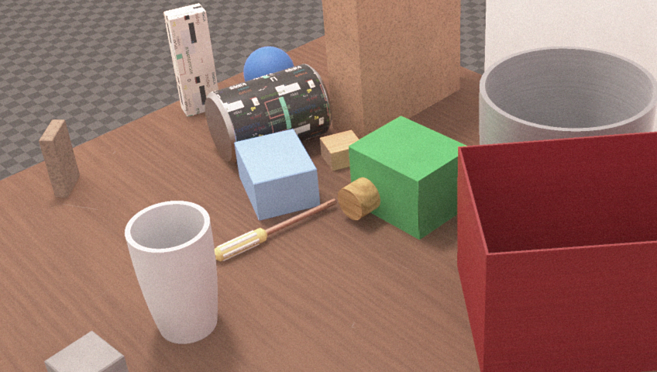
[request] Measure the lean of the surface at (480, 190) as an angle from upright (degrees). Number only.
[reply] 0
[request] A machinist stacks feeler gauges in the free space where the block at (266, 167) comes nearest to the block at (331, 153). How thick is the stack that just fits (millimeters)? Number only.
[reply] 27
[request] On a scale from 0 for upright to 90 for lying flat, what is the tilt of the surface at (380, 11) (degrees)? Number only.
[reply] 0
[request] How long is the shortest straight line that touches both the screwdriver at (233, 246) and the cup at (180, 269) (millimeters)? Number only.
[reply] 50
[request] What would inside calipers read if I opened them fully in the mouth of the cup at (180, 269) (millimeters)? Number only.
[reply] 55
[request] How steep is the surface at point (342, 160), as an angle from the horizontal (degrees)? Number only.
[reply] 90
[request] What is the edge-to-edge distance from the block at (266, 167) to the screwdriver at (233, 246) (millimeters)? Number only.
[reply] 7
